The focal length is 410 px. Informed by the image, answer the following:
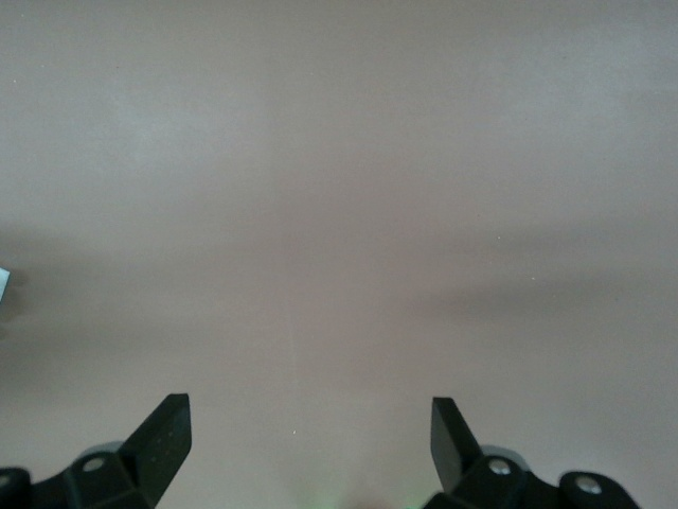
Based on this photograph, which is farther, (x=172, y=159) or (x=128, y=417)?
(x=128, y=417)

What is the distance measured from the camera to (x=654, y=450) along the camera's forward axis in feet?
2.09

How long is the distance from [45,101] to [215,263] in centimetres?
30.5

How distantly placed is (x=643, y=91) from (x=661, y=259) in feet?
0.75

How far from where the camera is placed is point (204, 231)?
57.1 centimetres

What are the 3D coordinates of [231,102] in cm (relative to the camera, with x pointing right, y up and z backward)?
(-14.3, 20.0, -53.1)

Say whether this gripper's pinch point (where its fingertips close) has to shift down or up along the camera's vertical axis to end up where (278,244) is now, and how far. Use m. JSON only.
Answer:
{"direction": "up", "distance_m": 0.076}

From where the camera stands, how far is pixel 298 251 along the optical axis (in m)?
0.57

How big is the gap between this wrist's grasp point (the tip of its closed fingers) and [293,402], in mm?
498

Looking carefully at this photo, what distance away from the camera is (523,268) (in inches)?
22.62

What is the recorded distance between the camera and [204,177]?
0.55 meters

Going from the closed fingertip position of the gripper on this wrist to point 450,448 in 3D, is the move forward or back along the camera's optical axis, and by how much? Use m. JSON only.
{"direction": "back", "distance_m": 0.044}

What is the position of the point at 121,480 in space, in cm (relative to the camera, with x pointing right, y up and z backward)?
(-5.6, -5.7, -10.3)

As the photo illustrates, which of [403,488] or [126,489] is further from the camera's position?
[403,488]

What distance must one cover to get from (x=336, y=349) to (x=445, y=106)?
0.37 metres

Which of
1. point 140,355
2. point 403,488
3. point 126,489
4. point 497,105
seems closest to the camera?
point 126,489

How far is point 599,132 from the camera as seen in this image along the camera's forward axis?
53.1cm

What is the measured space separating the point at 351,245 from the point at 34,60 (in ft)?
1.56

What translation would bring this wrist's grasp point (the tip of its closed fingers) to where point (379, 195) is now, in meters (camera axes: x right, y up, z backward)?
(0.062, 0.141, -0.392)

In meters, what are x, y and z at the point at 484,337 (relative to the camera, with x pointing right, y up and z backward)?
(0.209, -0.119, -0.599)

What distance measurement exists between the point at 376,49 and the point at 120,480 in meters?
0.53

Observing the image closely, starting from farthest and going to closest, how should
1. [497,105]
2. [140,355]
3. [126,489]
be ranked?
1. [140,355]
2. [497,105]
3. [126,489]

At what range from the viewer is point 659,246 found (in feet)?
1.85

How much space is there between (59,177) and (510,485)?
0.65 m

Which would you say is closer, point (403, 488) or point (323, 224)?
point (323, 224)

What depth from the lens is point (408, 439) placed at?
2.103 ft

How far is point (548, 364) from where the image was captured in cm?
60.7
